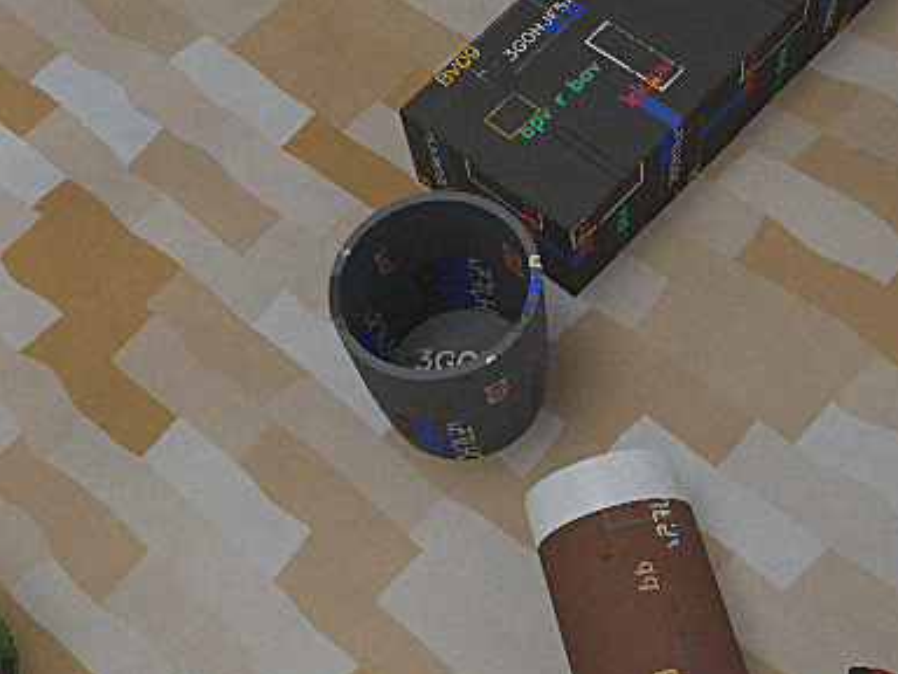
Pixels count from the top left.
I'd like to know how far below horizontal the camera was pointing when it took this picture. around 61°
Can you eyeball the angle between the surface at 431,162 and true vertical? around 0°
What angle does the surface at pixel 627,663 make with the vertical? around 68°
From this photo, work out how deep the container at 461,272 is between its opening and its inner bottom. around 61 mm
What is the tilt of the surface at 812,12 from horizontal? around 90°
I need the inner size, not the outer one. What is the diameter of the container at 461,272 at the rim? around 54 mm
